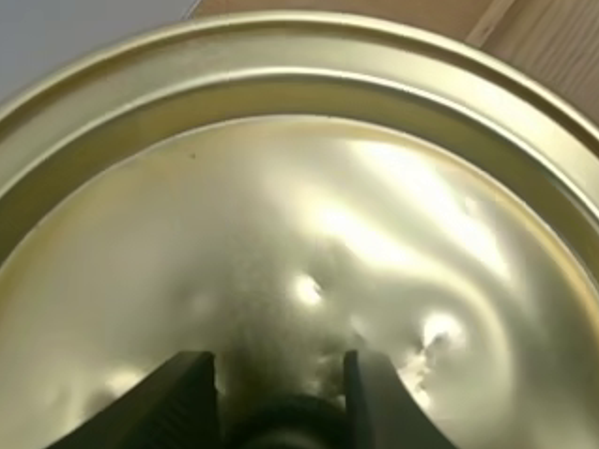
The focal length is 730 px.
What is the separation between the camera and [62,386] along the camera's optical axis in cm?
14.9

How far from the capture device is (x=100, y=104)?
0.142m

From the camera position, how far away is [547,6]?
324 millimetres

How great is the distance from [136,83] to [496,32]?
22.4 centimetres

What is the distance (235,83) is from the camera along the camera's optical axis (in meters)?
0.137

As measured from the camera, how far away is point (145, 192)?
5.80 inches

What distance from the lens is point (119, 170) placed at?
0.486 ft

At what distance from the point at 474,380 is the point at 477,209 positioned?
1.28 inches

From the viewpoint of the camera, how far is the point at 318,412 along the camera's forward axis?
0.125 metres

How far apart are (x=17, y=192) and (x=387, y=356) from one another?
7.8 centimetres

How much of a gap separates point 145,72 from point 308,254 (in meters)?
0.046

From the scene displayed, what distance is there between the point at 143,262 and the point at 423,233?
55mm

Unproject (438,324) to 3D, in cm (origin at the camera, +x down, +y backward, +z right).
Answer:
(1.9, -13.8, 2.7)

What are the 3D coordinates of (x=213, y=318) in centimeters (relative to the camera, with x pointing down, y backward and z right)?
(1.8, -14.5, -1.7)

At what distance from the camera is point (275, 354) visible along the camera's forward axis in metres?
0.142

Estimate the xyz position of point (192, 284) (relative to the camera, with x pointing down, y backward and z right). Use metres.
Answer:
(0.012, -0.146, -0.021)

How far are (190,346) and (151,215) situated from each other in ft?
0.088

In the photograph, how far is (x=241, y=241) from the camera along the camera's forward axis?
0.144m
